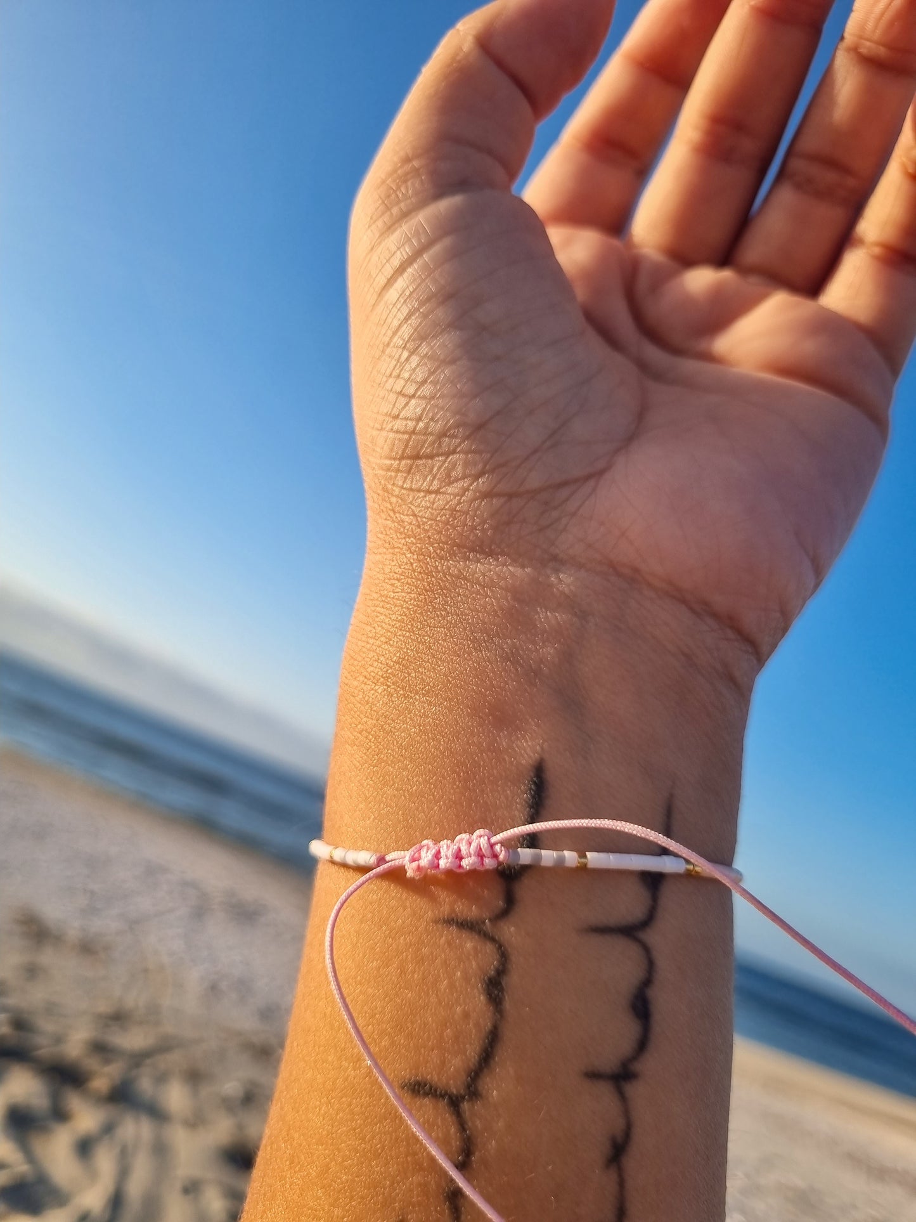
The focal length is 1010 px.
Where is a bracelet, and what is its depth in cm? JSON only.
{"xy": [499, 853], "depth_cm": 13.7}
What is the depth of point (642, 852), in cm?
14.3
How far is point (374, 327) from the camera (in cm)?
18.5
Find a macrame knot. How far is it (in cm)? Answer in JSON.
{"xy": [456, 854], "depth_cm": 13.7}
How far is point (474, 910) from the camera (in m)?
0.139
